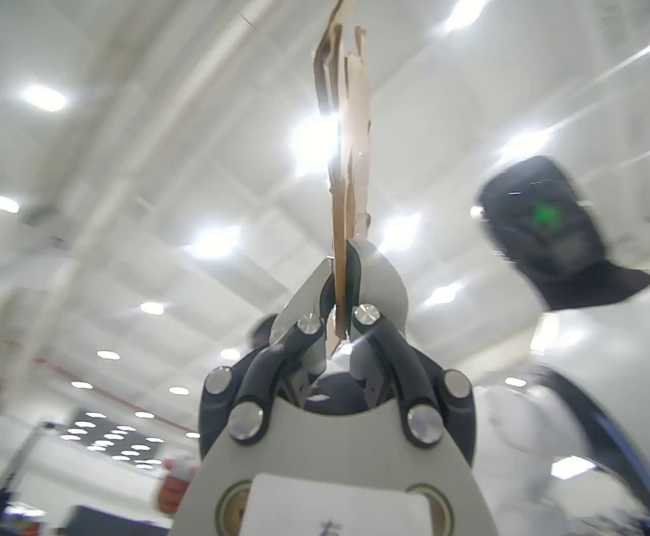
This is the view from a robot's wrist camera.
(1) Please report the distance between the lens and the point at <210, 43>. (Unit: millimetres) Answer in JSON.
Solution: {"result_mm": 3449}
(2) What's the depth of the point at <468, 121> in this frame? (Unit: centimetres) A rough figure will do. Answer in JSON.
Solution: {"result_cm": 346}
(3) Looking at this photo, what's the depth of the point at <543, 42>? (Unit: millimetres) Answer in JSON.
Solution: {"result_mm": 2776}
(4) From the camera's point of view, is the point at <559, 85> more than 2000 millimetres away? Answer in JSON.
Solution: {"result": true}
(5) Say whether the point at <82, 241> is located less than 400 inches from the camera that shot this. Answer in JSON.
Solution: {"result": true}
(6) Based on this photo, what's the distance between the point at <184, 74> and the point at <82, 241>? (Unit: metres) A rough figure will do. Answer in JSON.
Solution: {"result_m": 3.62}
